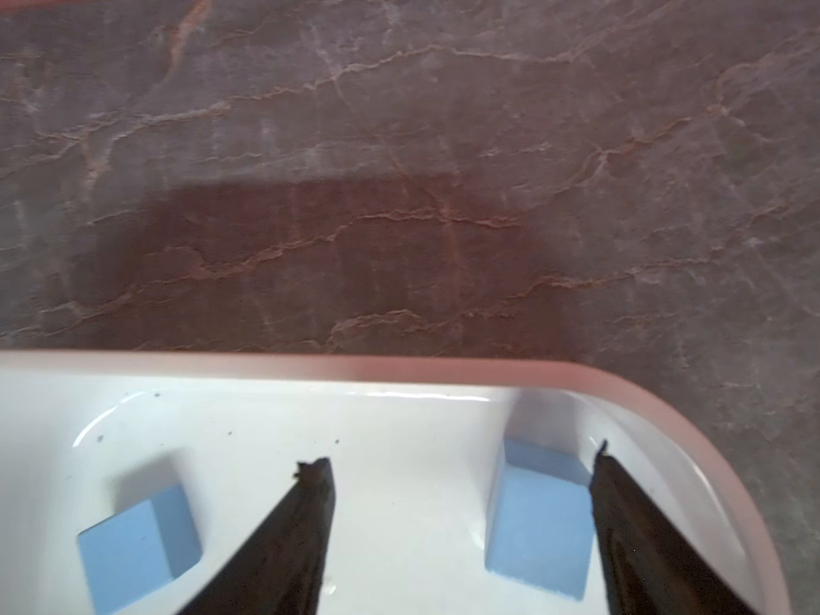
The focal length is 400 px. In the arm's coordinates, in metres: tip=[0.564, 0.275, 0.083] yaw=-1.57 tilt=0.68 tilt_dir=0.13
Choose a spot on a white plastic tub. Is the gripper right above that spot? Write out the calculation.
White plastic tub: pixel (36, 439)
Going straight down, the gripper lands at: (475, 437)
Error right in the picture ≈ -0.158 m
Error up in the picture ≈ -0.001 m
Picture right, in the arm's axes = (cos(yaw), sin(yaw)) = (cos(-1.57), sin(-1.57)) = (0.001, -1.000)
Picture up, in the arm's axes = (-sin(yaw), cos(yaw)) = (1.000, 0.001)
Move = error right × picture right + error up × picture up = -0.158 × (0.001, -1.000) + (-0.001) × (1.000, 0.001) = (-0.001, 0.158) m
Target = tip + move = (0.564, 0.275) + (-0.001, 0.158) = (0.563, 0.433) m
Length of the move = √((-0.001)² + 0.158²) = 0.158 m
Lined up (within 0.02 m)? 0.158 ≥ 0.02, so no
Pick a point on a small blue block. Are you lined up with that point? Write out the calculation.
Small blue block: pixel (139, 548)
Going straight down, the gripper lands at: (475, 437)
Error right in the picture ≈ -0.118 m
Error up in the picture ≈ -0.035 m
Picture right, in the arm's axes = (cos(yaw), sin(yaw)) = (cos(-1.57), sin(-1.57)) = (0.001, -1.000)
Picture up, in the arm's axes = (-sin(yaw), cos(yaw)) = (1.000, 0.001)
Move = error right × picture right + error up × picture up = -0.118 × (0.001, -1.000) + (-0.035) × (1.000, 0.001) = (-0.035, 0.118) m
Target = tip + move = (0.564, 0.275) + (-0.035, 0.118) = (0.529, 0.393) m
Length of the move = √((-0.035)² + 0.118²) = 0.123 m
Lined up (within 0.02 m)? 0.123 ≥ 0.02, so no
